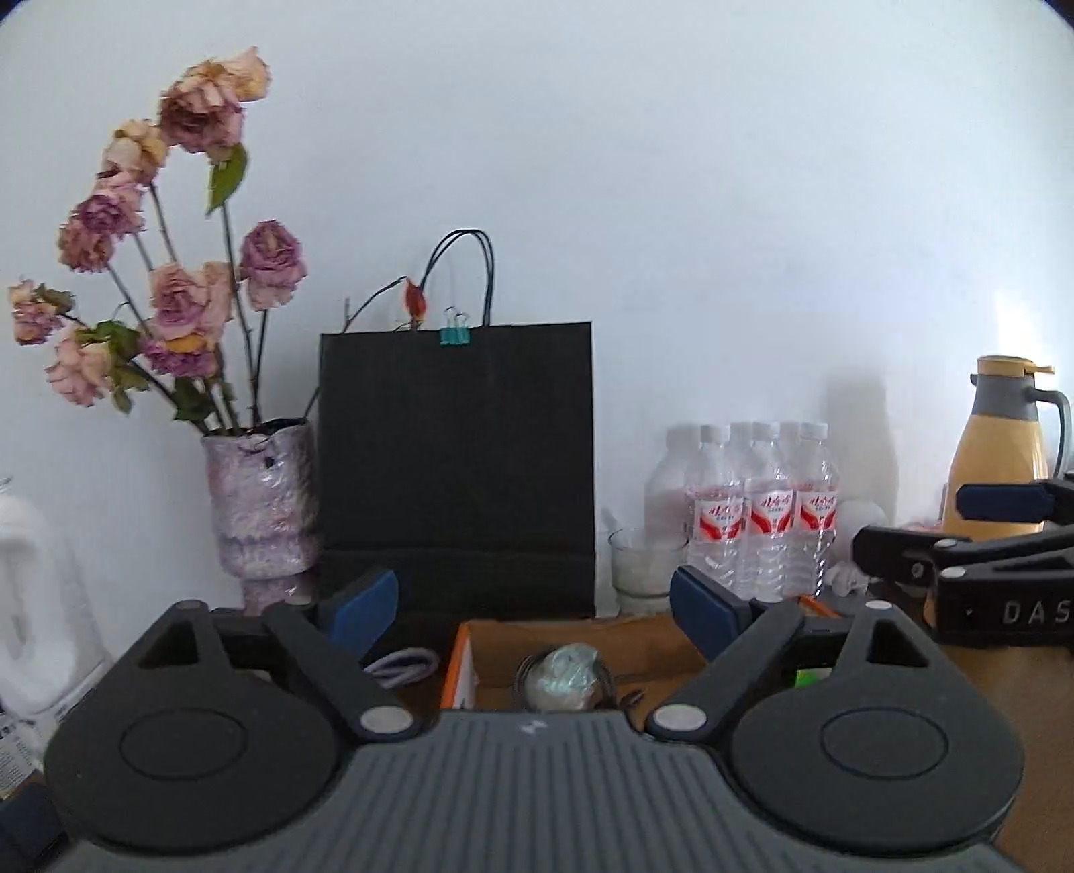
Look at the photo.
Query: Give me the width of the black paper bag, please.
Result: 0.253 m
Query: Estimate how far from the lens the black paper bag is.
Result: 0.439 m
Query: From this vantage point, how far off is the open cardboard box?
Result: 0.425 m
